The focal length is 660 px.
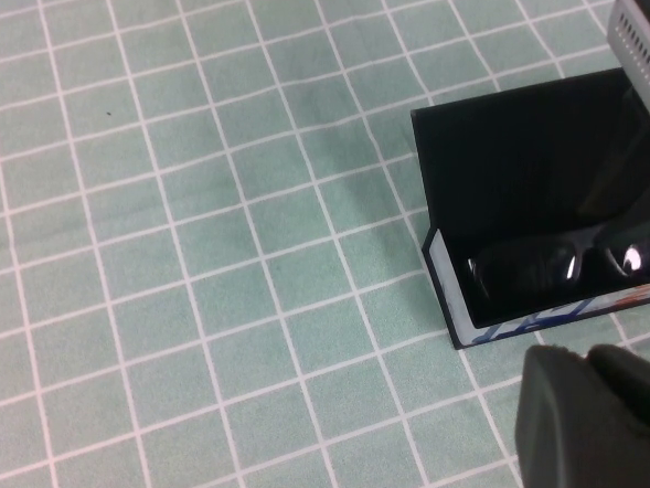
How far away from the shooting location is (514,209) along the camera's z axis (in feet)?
1.237

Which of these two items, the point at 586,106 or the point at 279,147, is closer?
the point at 586,106

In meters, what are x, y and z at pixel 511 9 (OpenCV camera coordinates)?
(0.139, -0.175, 0.504)

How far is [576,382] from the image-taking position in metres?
0.096

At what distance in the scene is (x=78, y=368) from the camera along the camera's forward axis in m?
0.391

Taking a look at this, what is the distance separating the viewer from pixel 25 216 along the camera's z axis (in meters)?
0.431

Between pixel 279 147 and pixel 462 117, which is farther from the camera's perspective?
pixel 279 147

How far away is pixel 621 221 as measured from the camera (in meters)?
0.336

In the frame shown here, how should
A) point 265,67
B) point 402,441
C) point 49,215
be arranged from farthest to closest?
1. point 265,67
2. point 49,215
3. point 402,441

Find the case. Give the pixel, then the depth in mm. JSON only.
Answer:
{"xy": [502, 159], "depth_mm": 381}

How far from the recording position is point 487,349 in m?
0.396

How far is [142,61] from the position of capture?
482 mm

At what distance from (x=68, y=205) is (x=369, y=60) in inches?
9.09

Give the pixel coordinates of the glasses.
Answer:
[524,271]

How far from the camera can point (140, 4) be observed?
504 mm

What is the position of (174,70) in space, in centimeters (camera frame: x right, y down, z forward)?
(-10.7, -12.4, 48.0)

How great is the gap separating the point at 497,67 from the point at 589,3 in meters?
0.095

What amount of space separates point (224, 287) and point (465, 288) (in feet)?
0.480
